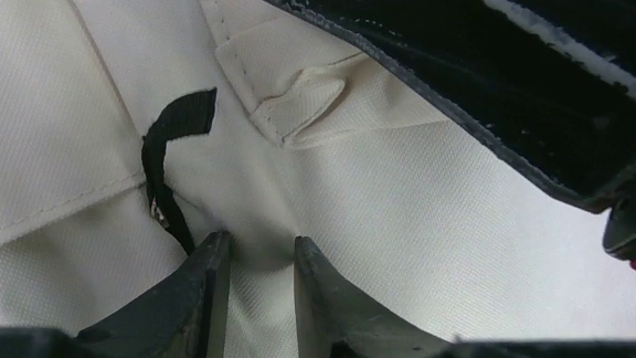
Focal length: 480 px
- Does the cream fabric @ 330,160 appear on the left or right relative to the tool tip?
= right
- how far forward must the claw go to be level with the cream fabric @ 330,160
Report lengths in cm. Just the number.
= 1.4
